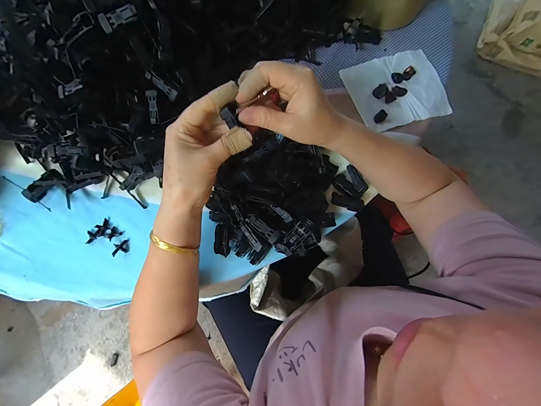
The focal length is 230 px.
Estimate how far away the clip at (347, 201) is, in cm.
34.5
